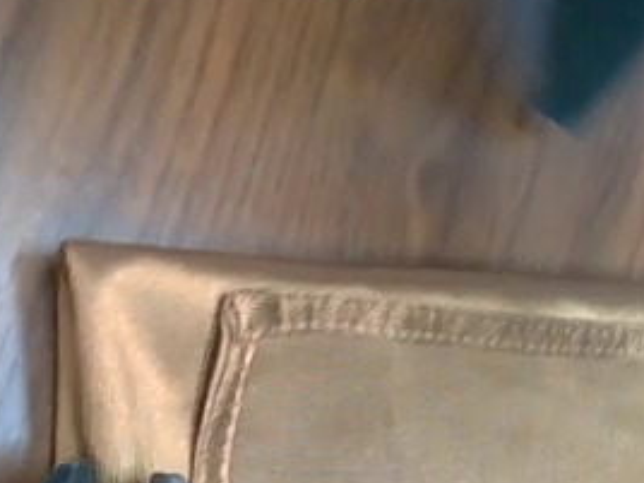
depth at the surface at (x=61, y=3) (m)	0.164
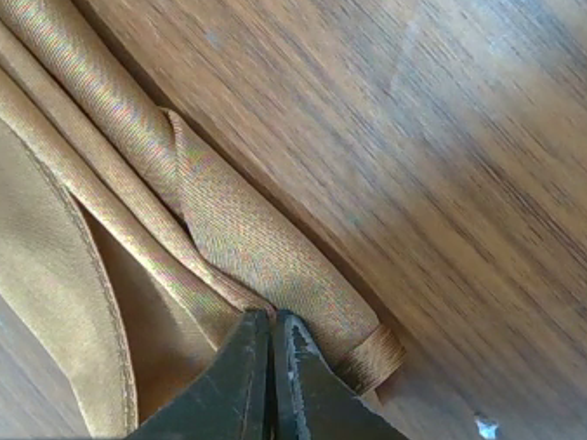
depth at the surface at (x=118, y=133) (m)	0.147
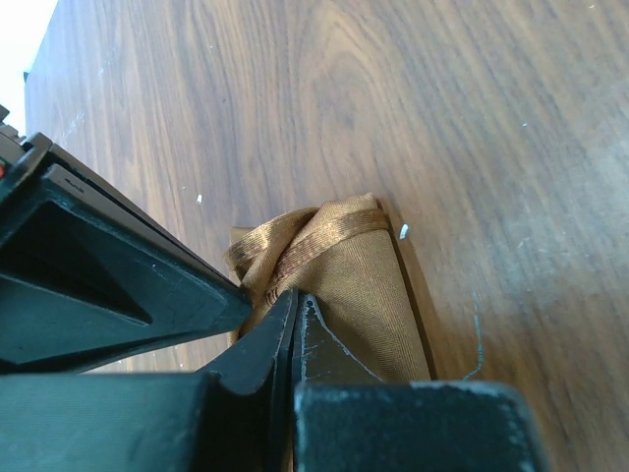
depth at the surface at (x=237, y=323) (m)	0.139
